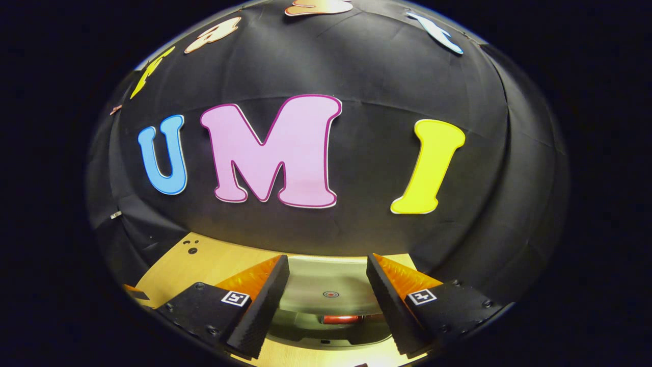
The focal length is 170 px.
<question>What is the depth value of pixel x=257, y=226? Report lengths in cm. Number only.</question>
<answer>48.1</answer>
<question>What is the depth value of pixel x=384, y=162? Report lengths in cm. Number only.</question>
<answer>35.1</answer>
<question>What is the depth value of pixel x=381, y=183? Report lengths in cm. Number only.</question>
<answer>37.8</answer>
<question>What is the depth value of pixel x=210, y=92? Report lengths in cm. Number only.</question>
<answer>25.9</answer>
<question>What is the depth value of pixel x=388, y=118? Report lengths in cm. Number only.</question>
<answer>30.0</answer>
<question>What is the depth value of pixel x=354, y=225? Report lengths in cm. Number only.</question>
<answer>45.2</answer>
